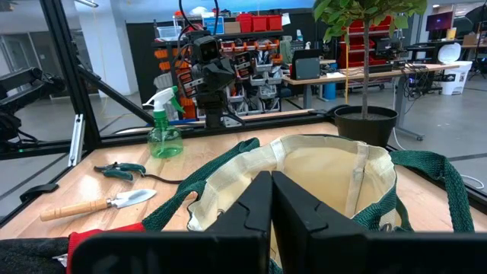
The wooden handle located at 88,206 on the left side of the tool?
yes
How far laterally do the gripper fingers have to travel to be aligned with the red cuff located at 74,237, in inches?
left by 7.9 inches
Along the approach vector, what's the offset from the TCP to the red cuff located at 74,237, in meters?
about 0.119 meters
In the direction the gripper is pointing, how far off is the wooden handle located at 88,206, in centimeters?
about 25.1 centimeters
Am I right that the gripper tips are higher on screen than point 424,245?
yes
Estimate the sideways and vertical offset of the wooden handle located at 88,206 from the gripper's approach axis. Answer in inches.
left by 10.9 inches, down by 7.8 inches
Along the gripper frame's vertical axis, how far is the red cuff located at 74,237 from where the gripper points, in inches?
down by 5.6 inches
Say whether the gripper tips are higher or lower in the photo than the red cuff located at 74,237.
higher
